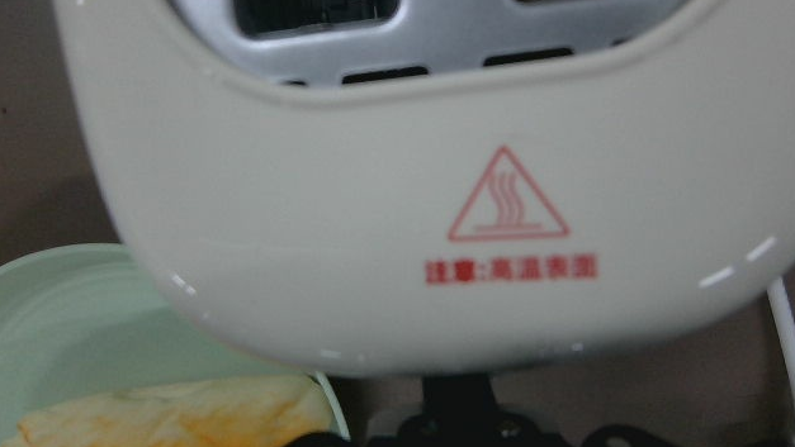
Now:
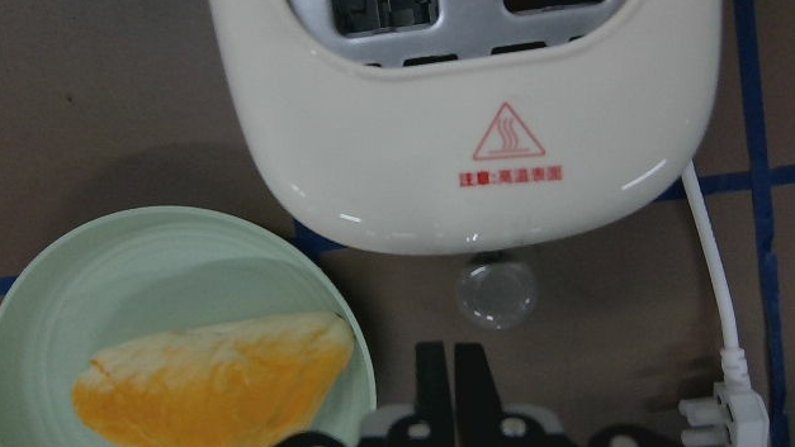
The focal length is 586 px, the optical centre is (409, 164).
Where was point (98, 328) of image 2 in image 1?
[34, 382]
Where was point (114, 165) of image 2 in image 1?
[54, 190]
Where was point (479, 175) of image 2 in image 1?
[459, 266]
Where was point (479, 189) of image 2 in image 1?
[459, 289]
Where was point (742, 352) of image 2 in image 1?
out of view
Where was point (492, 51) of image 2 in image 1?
[485, 61]
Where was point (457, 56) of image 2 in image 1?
[427, 69]
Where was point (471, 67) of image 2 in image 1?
[448, 88]
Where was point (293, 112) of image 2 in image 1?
[164, 156]
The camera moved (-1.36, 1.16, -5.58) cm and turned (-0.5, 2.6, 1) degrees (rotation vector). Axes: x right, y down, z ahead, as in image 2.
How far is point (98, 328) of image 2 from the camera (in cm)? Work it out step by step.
Match in image 1: (34, 382)
Lens distortion: small
With the camera's turn undone = (34, 382) rotated by (0.5, -2.6, -1) degrees = (1, 390)
Shift in x = 1 - 98 = -97 px
Pixels from centre = 1 - 409 = -408 px
Depth = (focal length × move right - pixels from centre × move ahead) / shift = (586 × (-1.36) - (-408) × (-5.58)) / (-97) = (-796.96 - 2276.64) / (-97) = -3073.6 / (-97) = 31.7 cm
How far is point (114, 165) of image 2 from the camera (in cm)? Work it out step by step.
Match in image 1: (54, 190)
Lens distortion: small
With the camera's turn undone = (54, 190) rotated by (0.5, -2.6, -1) degrees = (17, 192)
Shift in x = 17 - 114 = -97 px
Pixels from centre = 17 - 409 = -392 px
Depth = (focal length × move right - pixels from centre × move ahead) / shift = (586 × (-1.36) - (-392) × (-5.58)) / (-97) = (-796.96 - 2187.36) / (-97) = -2984.32 / (-97) = 30.8 cm
